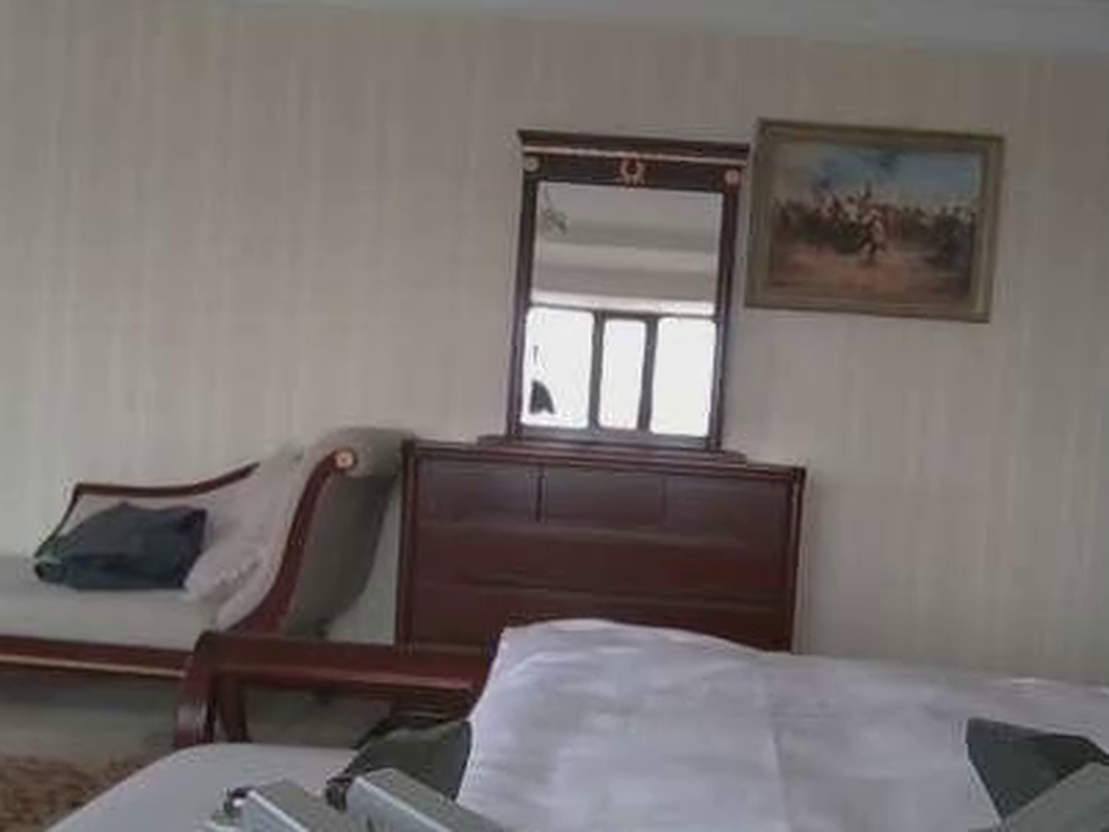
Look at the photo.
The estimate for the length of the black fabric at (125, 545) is 45.1 cm.
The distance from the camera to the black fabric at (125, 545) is 309.8 cm.
